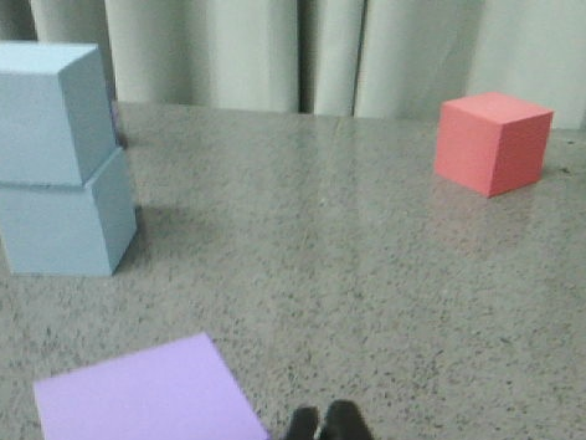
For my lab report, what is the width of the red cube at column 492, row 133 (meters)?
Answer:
Roughly 0.084 meters.
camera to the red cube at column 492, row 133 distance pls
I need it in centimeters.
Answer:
Roughly 45.5 centimeters.
